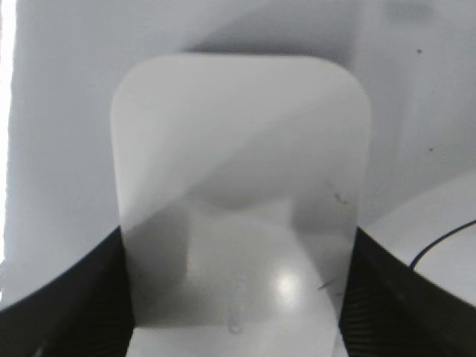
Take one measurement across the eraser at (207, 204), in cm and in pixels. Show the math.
Real size ≈ 6.0 cm
Edge pixels: (118, 204), (357, 204)
Size in the image = 357 − 118 = 239 px
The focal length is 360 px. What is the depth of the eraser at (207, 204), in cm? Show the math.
Depth = focal length × real size / size in the image = 360 × 6.0 / 239 = 9.0 cm
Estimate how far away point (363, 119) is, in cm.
8.5
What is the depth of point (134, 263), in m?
0.098
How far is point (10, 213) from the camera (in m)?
0.127
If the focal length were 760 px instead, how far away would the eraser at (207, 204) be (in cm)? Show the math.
Depth = focal length × real size / size in the image = 760 × 6.0 / 239 = 19.1 cm
